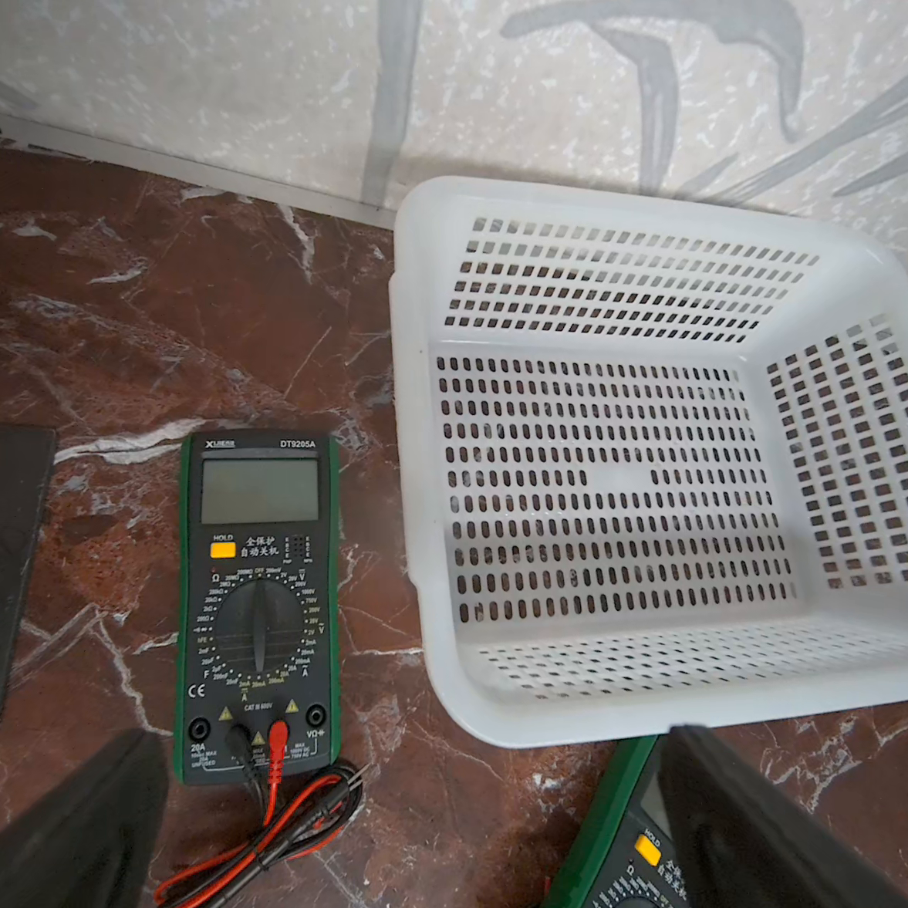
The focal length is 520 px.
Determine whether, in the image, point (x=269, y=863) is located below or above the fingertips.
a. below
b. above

a. below

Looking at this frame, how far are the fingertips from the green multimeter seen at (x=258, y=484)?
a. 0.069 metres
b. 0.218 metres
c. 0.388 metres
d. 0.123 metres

b. 0.218 metres

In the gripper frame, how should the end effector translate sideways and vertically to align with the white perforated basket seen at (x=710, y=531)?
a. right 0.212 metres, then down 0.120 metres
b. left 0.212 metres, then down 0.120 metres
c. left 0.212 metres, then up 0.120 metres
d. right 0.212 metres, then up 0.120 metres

a. right 0.212 metres, then down 0.120 metres

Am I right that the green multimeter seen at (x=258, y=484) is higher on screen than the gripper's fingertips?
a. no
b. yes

b. yes

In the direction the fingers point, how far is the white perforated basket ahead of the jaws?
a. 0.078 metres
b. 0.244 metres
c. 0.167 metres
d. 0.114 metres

b. 0.244 metres

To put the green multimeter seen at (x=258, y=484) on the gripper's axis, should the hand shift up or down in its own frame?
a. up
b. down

b. down

